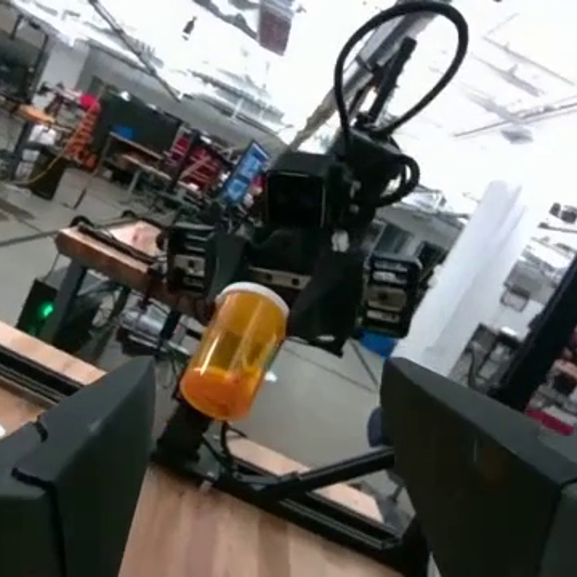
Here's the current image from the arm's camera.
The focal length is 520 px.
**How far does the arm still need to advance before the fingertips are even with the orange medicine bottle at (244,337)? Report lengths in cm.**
About 10.2 cm.

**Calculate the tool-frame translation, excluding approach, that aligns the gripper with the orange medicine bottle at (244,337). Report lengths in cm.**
Left 0.5 cm, down 3.6 cm.

